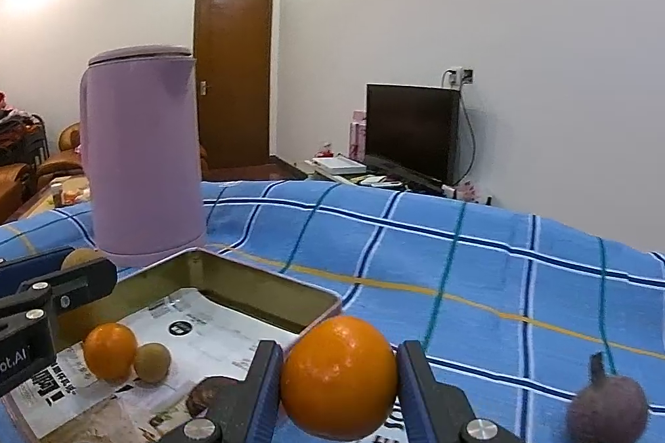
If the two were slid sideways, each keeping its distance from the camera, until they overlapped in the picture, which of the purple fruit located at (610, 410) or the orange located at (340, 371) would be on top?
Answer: The orange
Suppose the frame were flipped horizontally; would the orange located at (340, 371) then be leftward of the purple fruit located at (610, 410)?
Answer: No
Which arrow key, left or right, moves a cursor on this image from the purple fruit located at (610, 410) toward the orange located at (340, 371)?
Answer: Left
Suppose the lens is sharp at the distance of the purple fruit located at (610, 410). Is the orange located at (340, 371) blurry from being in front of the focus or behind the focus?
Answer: In front of the focus
